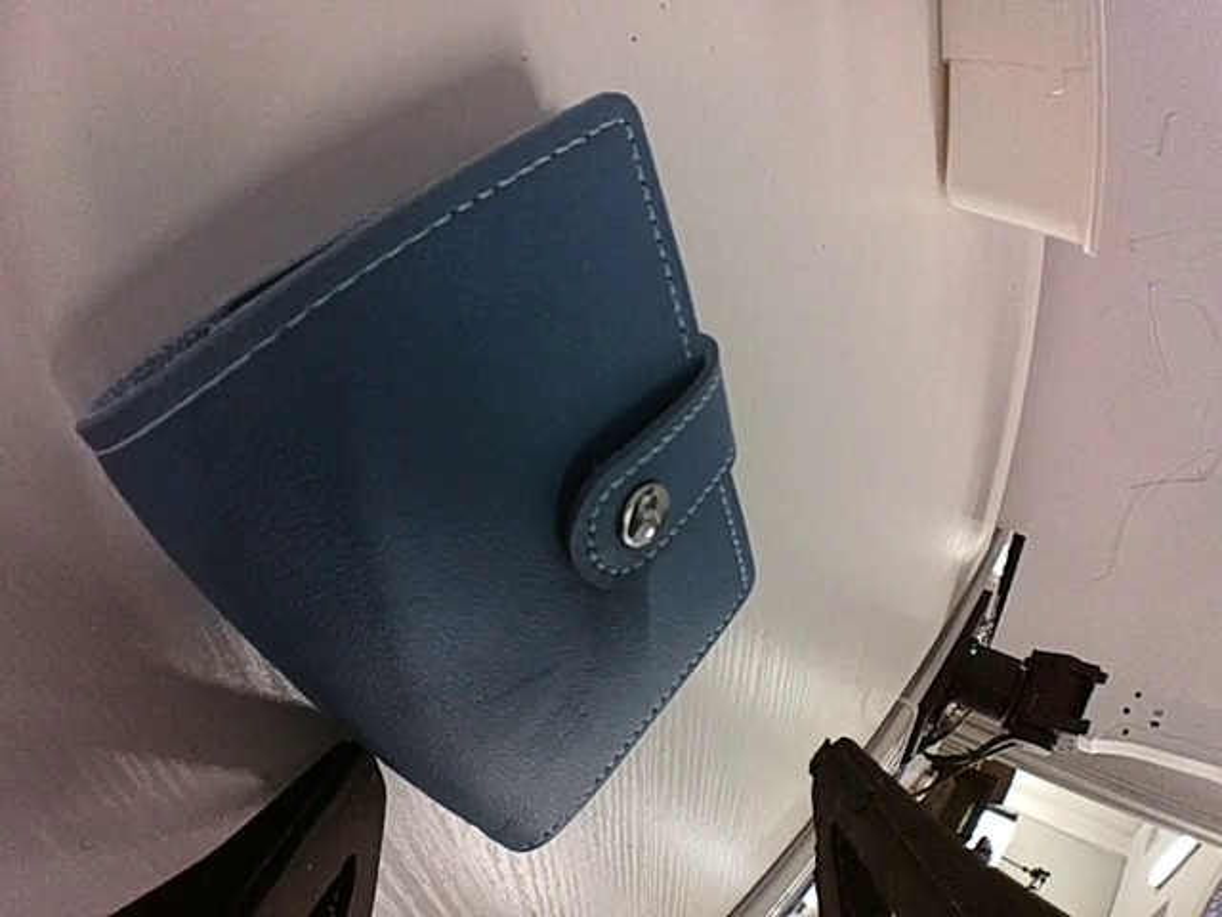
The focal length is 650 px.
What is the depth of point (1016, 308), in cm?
39.9
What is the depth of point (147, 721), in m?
0.07
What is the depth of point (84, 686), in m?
0.06
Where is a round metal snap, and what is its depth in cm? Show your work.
Position in the image: (646, 511)
Edges: (628, 546), (659, 483)
Apparent span = √((659 - 628)² + (546 - 483)²) = 70 px
Real span ≈ 1.0 cm
Depth = focal length × real span / apparent span = 650 × 1.0 / 70 = 9.3 cm
